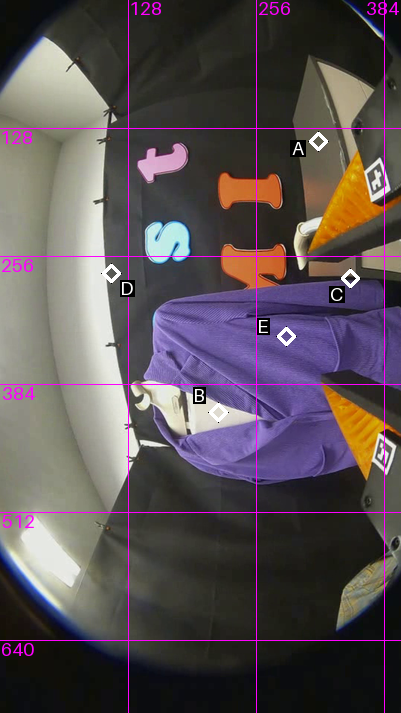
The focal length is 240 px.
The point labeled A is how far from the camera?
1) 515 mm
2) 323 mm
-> 2
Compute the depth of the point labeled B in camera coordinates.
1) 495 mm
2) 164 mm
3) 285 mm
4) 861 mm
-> 1
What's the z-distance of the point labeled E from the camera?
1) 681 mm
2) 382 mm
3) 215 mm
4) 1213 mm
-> 2
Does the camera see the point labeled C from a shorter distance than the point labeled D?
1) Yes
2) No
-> 1
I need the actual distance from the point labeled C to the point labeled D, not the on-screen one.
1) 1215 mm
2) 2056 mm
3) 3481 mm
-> 1
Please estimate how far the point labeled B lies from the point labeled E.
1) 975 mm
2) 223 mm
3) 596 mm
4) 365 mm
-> 2
